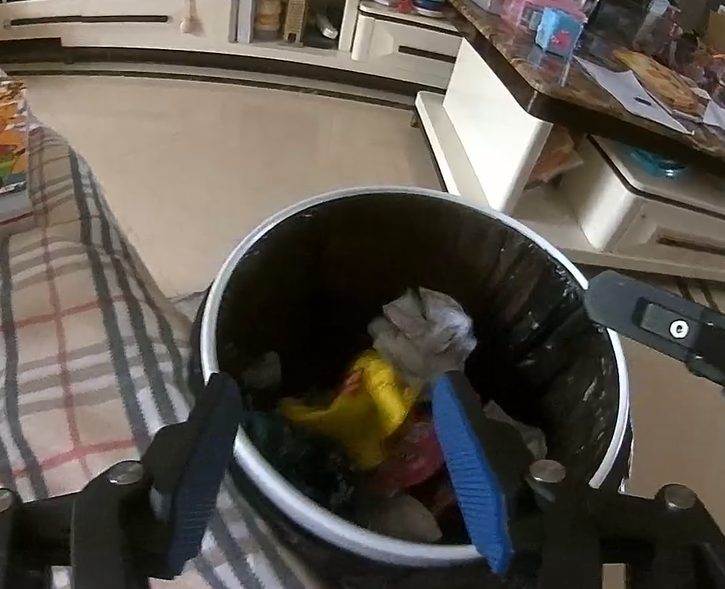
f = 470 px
What's the camera depth reading for point 139,170?
A: 1067 mm
B: 601 mm
C: 339 mm
A
Estimate how far point 17,415 lies from point 609,180 in the physical scene.
A: 727 mm
B: 491 mm
C: 1077 mm
C
Need the farther of point 17,415 and point 77,352 from the camera.
A: point 17,415
B: point 77,352
B
Which has more distance from the camera: point 609,180 or point 48,114?
A: point 48,114
B: point 609,180
A
What's the z-distance of point 11,361 from the camera?
A: 99 mm
B: 60 mm
C: 36 mm
D: 164 mm
D
Compute the norm of the vector from point 77,352 to point 48,114.
A: 1437 mm
B: 2577 mm
A
Could you estimate how far point 398,130 is from the camera?
A: 772 mm
B: 1397 mm
B
If you measured straight from point 139,170 to point 11,361 with a ruler, what would you get?
A: 4882 mm
B: 1054 mm
C: 2268 mm
B
